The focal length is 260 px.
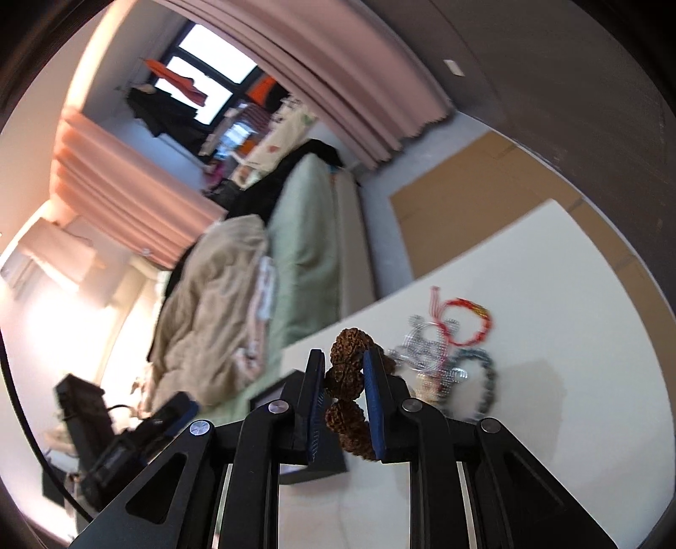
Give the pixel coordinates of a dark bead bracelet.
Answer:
[486,380]

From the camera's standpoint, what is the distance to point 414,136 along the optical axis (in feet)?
4.41

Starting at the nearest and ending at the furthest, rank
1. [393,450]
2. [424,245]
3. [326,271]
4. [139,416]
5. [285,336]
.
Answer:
1. [393,450]
2. [285,336]
3. [326,271]
4. [424,245]
5. [139,416]

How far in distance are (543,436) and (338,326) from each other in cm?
28.2

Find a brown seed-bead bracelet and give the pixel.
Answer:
(344, 376)

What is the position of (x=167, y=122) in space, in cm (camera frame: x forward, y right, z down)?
(140.9, -140.2, -134.9)

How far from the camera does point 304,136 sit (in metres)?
1.42

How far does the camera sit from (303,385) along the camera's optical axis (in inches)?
3.68

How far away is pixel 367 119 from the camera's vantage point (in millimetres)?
1243

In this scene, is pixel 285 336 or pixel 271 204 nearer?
pixel 285 336

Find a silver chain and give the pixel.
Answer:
[423, 346]

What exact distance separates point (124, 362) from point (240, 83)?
2675 millimetres

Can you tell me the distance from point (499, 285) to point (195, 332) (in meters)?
0.71

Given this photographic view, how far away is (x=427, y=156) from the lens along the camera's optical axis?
122.8 centimetres

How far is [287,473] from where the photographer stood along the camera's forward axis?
205 millimetres

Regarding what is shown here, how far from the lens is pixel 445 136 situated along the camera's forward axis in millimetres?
1206

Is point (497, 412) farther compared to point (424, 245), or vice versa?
point (424, 245)

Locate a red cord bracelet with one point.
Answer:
[469, 321]

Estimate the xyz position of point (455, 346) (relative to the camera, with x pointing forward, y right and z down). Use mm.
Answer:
(220, 104, 52)

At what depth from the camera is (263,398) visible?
0.30 metres

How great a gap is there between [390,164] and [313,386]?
1.63 metres
